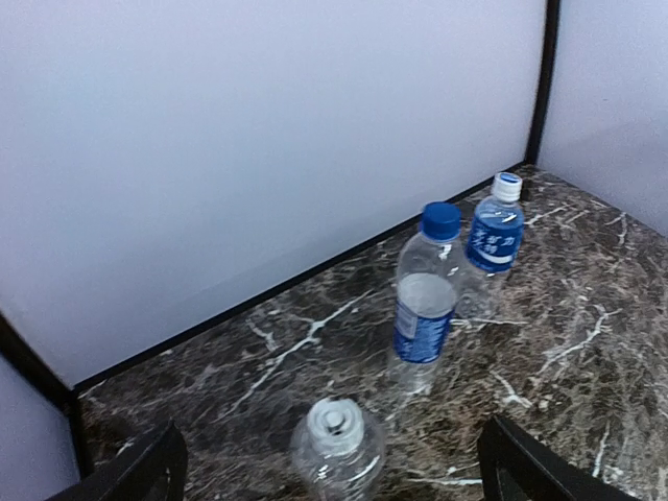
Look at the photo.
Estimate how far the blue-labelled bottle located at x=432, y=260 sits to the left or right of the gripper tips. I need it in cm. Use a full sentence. The lateral move that lines the hand up with the blue-labelled bottle located at x=432, y=260 is 8.2 cm right.
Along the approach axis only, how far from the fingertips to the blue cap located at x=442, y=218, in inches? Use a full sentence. In the gripper's forward direction, the gap from the tips to the blue cap located at x=442, y=218 measures 7.3 in.
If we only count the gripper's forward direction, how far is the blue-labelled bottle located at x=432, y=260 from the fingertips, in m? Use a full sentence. The blue-labelled bottle located at x=432, y=260 lies ahead of the gripper tips, along the gripper axis, by 0.188 m.
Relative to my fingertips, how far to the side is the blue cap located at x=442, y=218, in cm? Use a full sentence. Seen from the wrist camera, the blue cap located at x=442, y=218 is offset from the fingertips by 8.4 cm right.
